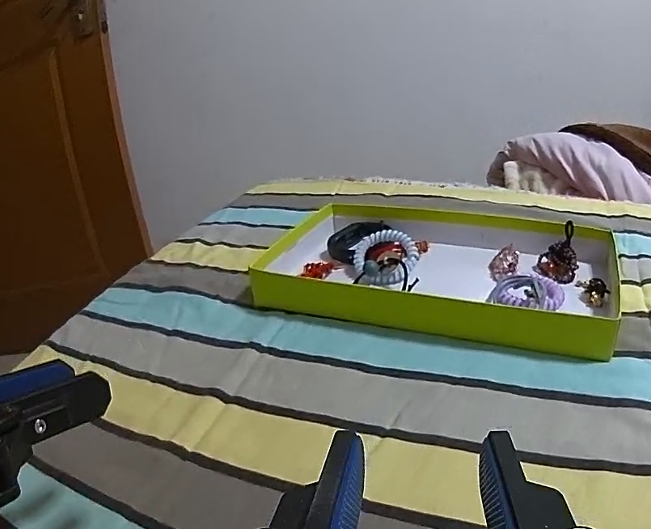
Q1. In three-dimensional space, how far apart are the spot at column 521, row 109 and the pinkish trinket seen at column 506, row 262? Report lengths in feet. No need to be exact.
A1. 4 ft

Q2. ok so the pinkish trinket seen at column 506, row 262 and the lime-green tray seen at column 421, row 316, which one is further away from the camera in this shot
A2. the pinkish trinket

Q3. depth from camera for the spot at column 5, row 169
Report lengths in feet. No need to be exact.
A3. 4 ft

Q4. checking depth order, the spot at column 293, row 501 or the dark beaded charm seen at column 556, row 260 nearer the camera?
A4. the spot at column 293, row 501

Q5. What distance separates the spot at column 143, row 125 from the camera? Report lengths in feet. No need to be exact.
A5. 5 ft

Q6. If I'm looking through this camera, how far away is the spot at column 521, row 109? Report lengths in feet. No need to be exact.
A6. 5 ft

